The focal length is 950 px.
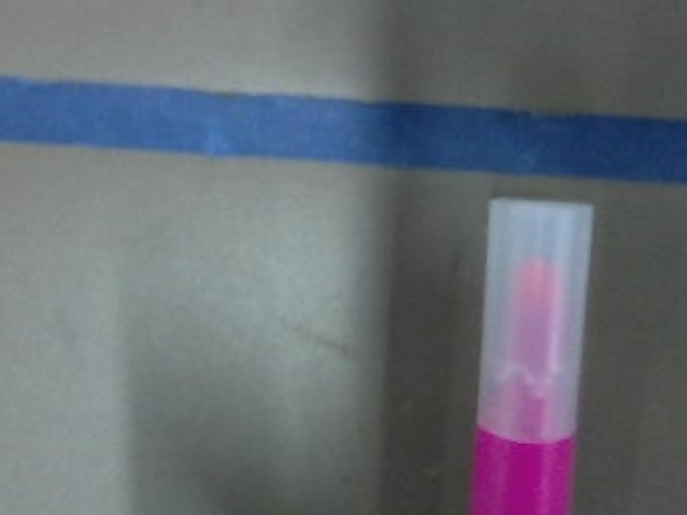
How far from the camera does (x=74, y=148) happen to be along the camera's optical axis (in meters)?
0.162

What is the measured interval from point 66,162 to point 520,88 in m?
0.077

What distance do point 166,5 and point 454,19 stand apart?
4.7cm

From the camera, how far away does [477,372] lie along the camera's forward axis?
0.161 meters

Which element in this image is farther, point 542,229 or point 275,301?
point 275,301

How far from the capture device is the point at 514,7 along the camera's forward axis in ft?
0.504

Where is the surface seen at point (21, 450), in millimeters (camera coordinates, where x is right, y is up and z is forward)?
(-56, -34, 170)

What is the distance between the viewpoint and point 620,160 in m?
0.155

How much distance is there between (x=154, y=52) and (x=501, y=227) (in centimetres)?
6.4

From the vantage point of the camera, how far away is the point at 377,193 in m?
0.159

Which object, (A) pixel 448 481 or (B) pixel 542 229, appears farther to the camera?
(A) pixel 448 481

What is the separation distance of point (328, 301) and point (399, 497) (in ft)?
0.121

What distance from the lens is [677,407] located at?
0.158 meters

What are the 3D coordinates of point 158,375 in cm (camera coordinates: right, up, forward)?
(-3.2, -2.0, 16.6)

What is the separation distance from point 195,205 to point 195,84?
0.020 meters

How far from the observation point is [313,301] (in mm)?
162

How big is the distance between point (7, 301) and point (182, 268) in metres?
0.031

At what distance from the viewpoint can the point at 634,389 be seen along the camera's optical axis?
15.8 centimetres

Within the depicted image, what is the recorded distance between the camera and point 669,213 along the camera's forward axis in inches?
6.09

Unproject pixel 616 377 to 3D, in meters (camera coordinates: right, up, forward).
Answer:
(0.047, -0.021, 0.159)
